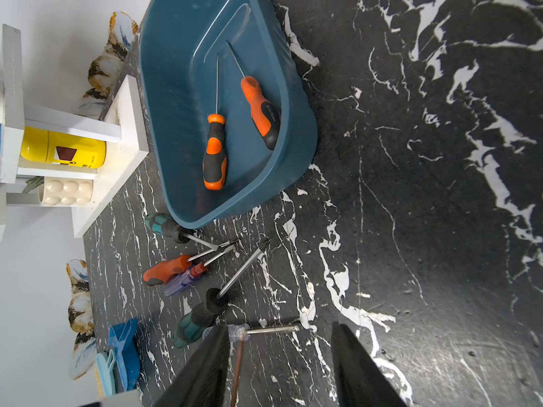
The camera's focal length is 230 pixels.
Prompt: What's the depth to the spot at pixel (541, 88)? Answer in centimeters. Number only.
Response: 11.6

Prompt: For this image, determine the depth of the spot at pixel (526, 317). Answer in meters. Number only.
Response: 0.118

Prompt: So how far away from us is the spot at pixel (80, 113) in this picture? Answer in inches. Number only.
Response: 23.8

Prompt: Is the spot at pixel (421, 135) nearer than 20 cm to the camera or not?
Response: Yes

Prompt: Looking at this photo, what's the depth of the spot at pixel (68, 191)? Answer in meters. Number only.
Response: 0.532

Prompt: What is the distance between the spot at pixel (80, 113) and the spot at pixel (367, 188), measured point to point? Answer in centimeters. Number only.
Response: 73.6

